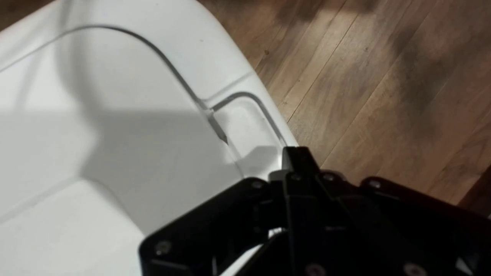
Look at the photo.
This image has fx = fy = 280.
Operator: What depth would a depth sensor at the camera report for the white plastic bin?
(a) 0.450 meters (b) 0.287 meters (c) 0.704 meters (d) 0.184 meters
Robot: d
